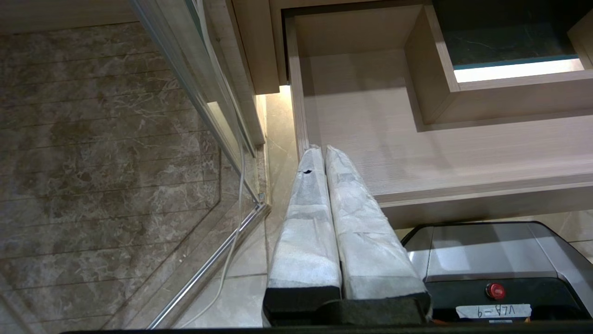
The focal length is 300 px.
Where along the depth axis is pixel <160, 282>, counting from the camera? around 68.2 cm
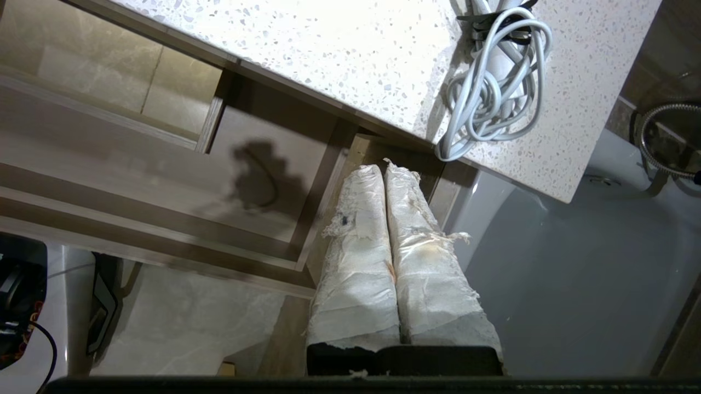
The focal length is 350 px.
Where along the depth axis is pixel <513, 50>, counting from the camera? around 25.4 cm
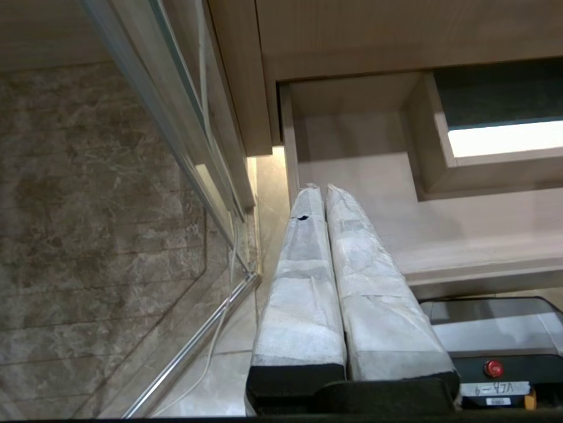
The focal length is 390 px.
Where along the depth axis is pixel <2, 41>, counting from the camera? around 101.6 cm
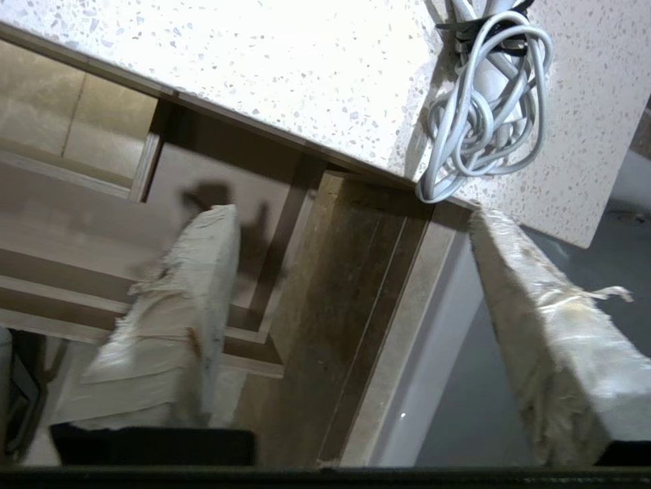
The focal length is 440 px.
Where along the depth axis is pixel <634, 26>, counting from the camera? around 33.0 cm
